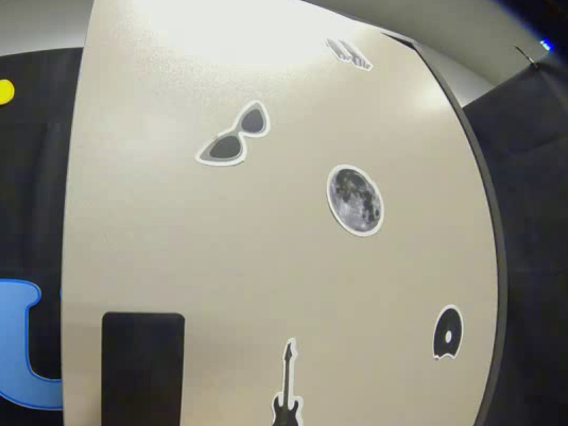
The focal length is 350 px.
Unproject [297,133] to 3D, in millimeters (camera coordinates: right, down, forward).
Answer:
(11, -52, 196)

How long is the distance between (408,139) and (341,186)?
93 millimetres

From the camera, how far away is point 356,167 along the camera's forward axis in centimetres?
20.8

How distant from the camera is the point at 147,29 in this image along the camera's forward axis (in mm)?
185

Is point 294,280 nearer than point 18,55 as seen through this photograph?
Yes

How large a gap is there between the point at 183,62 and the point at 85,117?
7.2 centimetres

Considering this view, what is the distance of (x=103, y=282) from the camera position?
12.5 cm

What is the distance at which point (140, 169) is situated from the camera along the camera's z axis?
14.9cm

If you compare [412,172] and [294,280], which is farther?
[412,172]

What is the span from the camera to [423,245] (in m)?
0.22

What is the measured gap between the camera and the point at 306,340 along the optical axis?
0.529 feet

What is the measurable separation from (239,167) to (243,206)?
0.92 inches

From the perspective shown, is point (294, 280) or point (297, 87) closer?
point (294, 280)

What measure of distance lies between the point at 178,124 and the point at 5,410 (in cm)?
68.1

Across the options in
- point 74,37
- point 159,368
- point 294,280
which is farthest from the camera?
point 74,37

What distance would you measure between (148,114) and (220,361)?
0.14 metres

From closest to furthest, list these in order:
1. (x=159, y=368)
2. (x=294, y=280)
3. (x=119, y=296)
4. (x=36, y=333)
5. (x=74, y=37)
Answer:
(x=159, y=368), (x=119, y=296), (x=294, y=280), (x=36, y=333), (x=74, y=37)

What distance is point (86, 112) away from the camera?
0.487 feet

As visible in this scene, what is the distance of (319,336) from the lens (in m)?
0.17

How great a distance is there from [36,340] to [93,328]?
531mm

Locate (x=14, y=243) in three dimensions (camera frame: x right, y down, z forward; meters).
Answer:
(-0.500, 0.047, 0.494)

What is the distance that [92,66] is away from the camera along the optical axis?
6.27 inches

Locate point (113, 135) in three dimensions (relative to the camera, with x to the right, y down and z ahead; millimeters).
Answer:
(-79, -47, 150)
